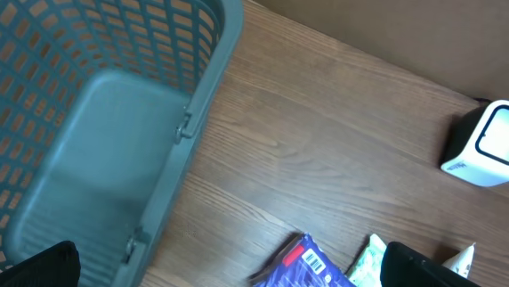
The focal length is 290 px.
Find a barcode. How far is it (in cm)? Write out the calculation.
Position in the image: (311, 258)
Endpoints: (306, 252), (321, 270)
Apparent size = √((321 - 306)² + (270 - 252)²) = 23 px
True size ≈ 3.2 cm
Depth = focal length × true size / apparent size = 290 × 3.2 / 23 = 40.3 cm
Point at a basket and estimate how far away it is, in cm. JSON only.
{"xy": [80, 75], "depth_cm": 49.4}
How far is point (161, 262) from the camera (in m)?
0.48
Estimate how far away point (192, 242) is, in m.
0.49
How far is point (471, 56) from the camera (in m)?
0.49
